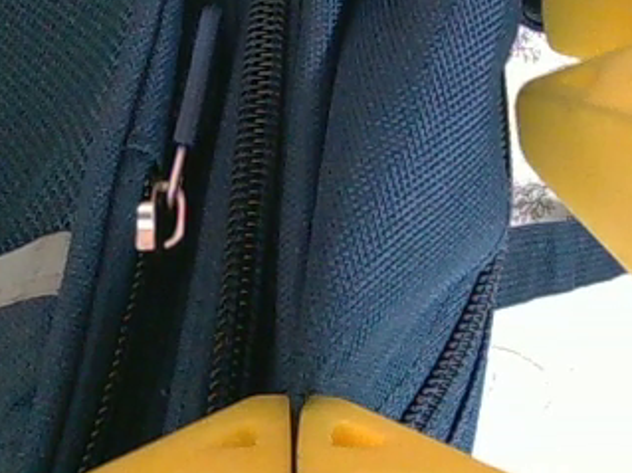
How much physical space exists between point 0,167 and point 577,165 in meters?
0.11

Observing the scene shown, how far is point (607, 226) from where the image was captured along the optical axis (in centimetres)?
11.7

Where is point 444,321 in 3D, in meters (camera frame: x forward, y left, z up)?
(0.113, -0.018, -0.012)

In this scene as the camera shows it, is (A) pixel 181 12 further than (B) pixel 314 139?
Yes

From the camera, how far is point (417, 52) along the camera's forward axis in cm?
10.4

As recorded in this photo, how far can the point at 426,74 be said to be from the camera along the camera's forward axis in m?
0.10

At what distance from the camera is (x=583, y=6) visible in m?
0.15

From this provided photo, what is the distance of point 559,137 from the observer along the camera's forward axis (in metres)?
0.12

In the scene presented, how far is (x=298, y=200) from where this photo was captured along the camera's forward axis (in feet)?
0.35

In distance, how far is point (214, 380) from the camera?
10.7 centimetres

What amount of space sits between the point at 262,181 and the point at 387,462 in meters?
0.05

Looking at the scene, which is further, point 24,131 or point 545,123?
point 24,131

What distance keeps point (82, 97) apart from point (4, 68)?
0.03 metres

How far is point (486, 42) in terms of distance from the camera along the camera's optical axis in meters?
0.11

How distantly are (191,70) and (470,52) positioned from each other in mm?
48

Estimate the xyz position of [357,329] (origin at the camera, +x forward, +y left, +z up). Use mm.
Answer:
(98, -5, -11)

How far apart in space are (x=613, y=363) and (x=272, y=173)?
0.23 metres

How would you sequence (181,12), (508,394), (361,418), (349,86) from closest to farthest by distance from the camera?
(361,418) < (349,86) < (181,12) < (508,394)

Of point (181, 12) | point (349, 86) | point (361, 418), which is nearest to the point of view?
point (361, 418)

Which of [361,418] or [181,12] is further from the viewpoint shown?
[181,12]

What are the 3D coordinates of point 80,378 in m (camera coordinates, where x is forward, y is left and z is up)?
(0.119, 0.036, -0.022)

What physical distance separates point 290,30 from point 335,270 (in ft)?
0.13

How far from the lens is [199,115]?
0.408ft
